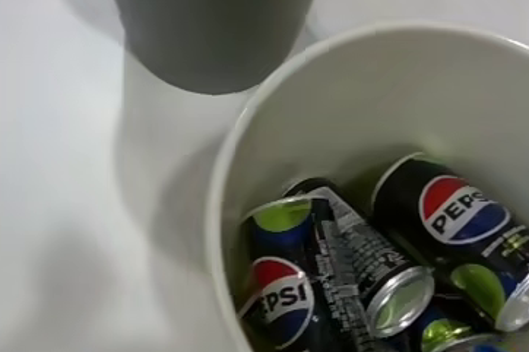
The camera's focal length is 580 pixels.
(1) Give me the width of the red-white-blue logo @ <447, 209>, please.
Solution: roughly 0.045 meters
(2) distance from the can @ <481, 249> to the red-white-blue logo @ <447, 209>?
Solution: roughly 0.028 meters
